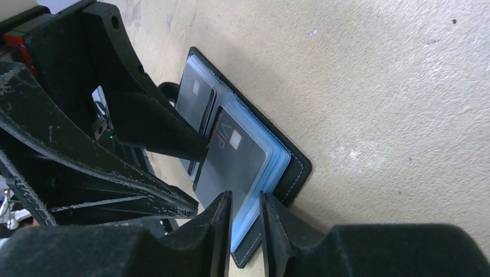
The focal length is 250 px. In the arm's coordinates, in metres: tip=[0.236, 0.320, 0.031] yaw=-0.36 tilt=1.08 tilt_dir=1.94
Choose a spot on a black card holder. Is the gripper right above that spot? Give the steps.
Black card holder: at (298, 169)
Spot straight below the gripper: (257, 183)
Offset right in the image ≈ 0.026 m
Offset up in the image ≈ 0.012 m
Image right, in the arm's axes = (cos(yaw), sin(yaw)) = (cos(-0.36), sin(-0.36)) = (0.936, -0.352)
Image up, in the arm's axes = (-sin(yaw), cos(yaw)) = (0.352, 0.936)
Move = offset right × image right + offset up × image up = 0.026 × (0.936, -0.352) + 0.012 × (0.352, 0.936) = (0.029, 0.002) m
New position = tip + move = (0.236, 0.320) + (0.029, 0.002) = (0.265, 0.322) m
Length of the move = √(0.029² + 0.002²) = 0.029 m
Lined up (within 0.02 m)? 0.029 ≥ 0.02, so no
